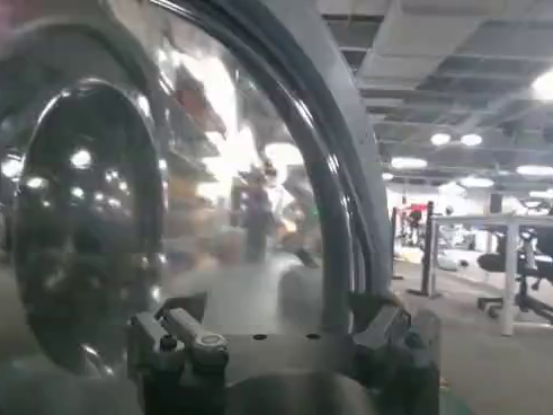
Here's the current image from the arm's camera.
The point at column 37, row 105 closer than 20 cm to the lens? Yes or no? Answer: no
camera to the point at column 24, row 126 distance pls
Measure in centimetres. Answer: roughly 37.2 cm
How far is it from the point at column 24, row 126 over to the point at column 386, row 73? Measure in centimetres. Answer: roughly 644.5 cm
